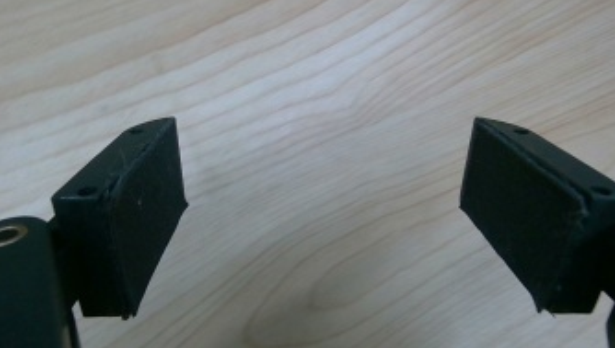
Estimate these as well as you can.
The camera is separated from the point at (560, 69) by 16.6 cm.
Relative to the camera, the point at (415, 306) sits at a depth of 12.5 cm.
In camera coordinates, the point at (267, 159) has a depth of 14.0 cm.
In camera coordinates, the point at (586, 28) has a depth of 17.6 cm.
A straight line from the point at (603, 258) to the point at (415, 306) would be 6.0 cm long.
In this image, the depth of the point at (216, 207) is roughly 13.2 cm.
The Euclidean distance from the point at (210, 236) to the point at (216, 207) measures 1.0 cm.
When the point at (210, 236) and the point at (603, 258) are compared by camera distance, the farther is the point at (210, 236).
